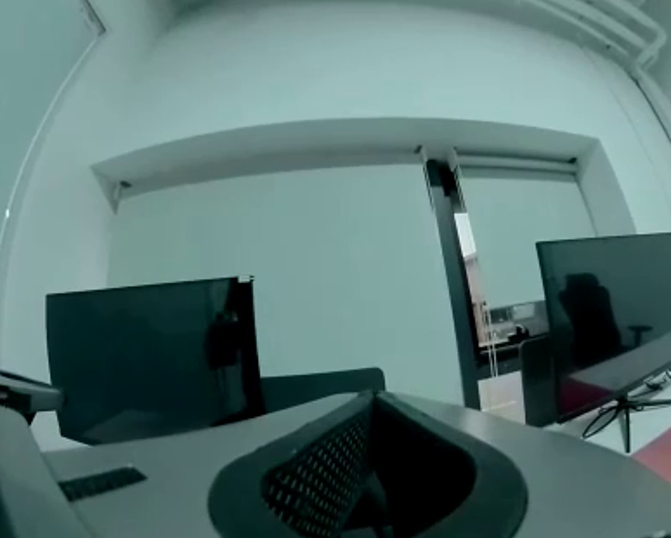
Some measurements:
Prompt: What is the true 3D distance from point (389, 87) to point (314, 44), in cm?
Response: 42.6 cm

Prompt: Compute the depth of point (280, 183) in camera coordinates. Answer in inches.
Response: 37.0 in

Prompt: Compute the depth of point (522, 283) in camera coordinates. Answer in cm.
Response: 83.5 cm

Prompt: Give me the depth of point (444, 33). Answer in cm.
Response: 95.8 cm

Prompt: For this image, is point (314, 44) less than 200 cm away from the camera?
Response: Yes

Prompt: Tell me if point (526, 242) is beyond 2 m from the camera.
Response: No

